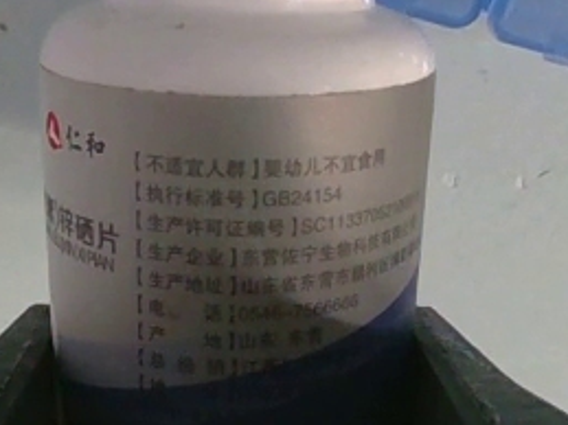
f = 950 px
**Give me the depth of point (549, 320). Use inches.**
about 8.1in

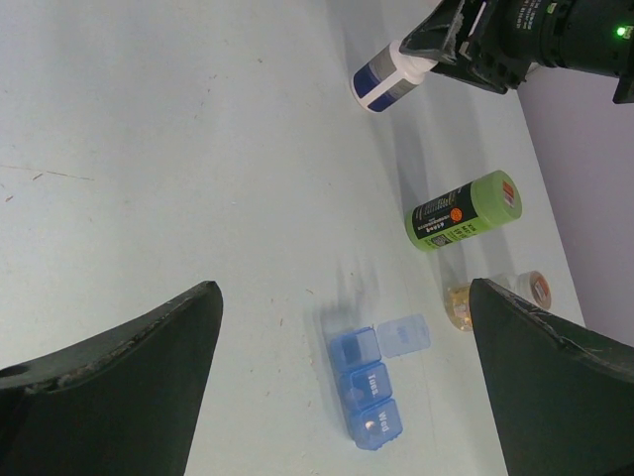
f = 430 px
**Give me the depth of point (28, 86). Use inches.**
about 10.3in

